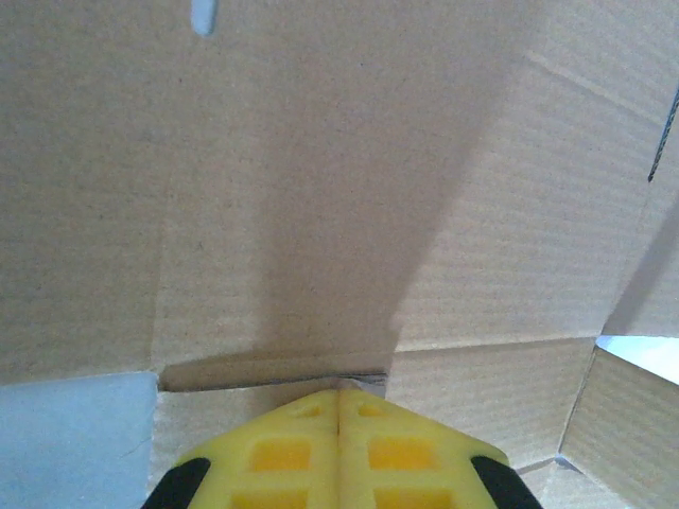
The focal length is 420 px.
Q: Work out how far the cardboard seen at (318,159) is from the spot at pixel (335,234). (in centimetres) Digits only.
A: 1.5
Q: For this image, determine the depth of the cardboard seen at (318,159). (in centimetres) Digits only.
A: 7.8
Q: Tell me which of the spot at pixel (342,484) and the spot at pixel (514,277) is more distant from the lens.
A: spot at pixel (514,277)
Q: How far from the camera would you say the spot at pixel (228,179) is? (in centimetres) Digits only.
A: 7.1
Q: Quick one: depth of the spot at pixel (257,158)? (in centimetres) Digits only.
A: 7.3
